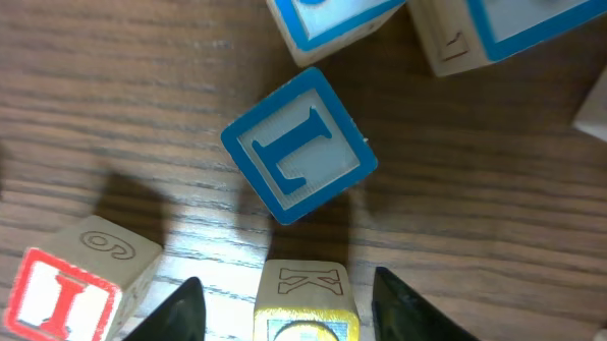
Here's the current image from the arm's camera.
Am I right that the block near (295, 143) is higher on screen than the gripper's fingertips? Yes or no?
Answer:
Yes.
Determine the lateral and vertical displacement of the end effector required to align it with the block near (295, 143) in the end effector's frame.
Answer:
Right 0.4 cm, up 4.6 cm.
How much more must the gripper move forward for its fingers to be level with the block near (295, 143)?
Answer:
0.7 cm.
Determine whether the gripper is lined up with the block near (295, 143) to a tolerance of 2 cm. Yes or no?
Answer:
No.
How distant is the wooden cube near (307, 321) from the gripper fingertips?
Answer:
0.9 cm.
